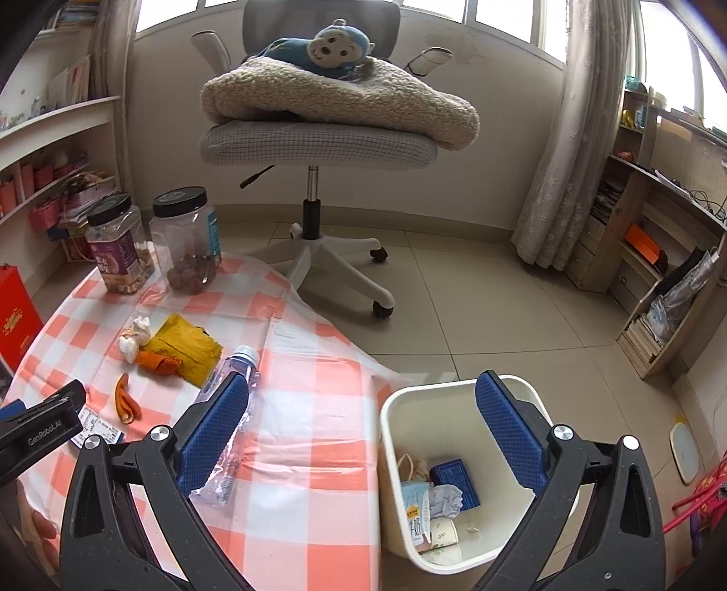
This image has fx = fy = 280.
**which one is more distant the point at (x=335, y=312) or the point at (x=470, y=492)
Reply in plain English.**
Checking the point at (x=335, y=312) against the point at (x=470, y=492), the farther from the camera turns out to be the point at (x=335, y=312).

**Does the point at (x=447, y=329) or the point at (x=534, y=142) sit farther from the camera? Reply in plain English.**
Of the point at (x=447, y=329) and the point at (x=534, y=142), the one with the larger depth is the point at (x=534, y=142).

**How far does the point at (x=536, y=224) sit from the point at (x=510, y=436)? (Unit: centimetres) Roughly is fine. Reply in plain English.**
The direct distance between the point at (x=510, y=436) and the point at (x=536, y=224) works out to 126 cm.

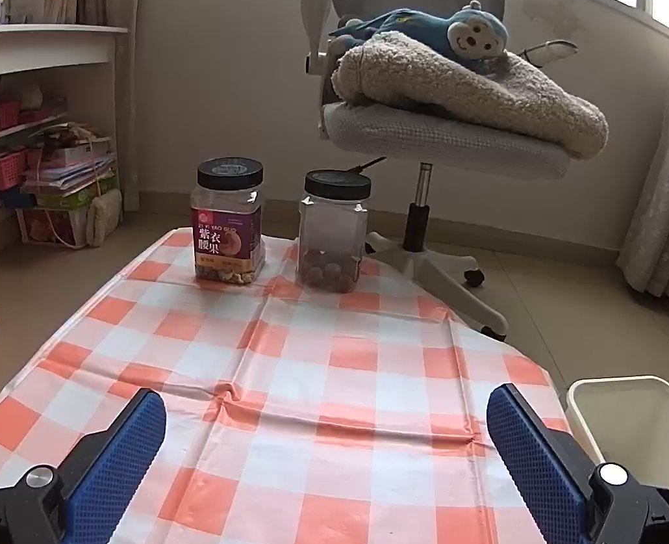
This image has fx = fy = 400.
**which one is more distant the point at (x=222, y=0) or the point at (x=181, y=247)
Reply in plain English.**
Checking the point at (x=222, y=0) against the point at (x=181, y=247), the farther from the camera turns out to be the point at (x=222, y=0).

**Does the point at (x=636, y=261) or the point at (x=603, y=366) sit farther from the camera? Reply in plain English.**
Of the point at (x=636, y=261) and the point at (x=603, y=366), the one with the larger depth is the point at (x=636, y=261).

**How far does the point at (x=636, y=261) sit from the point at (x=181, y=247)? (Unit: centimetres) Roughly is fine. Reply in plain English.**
The direct distance between the point at (x=181, y=247) and the point at (x=636, y=261) works out to 150 cm.

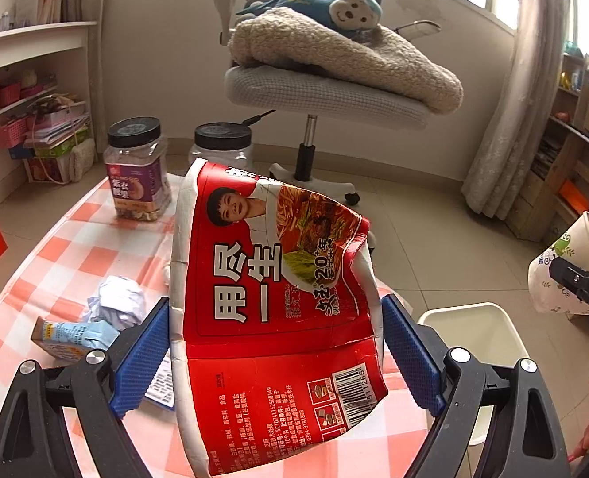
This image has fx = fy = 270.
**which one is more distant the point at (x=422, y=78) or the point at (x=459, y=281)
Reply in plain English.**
Checking the point at (x=422, y=78) against the point at (x=459, y=281), the farther from the camera turns out to be the point at (x=459, y=281).

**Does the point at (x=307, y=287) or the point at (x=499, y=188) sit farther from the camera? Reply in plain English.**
Of the point at (x=307, y=287) and the point at (x=499, y=188), the one with the larger depth is the point at (x=499, y=188).

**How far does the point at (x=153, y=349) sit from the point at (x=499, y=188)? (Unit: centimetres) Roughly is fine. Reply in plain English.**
The direct distance between the point at (x=499, y=188) and the point at (x=153, y=349) works out to 152 cm.

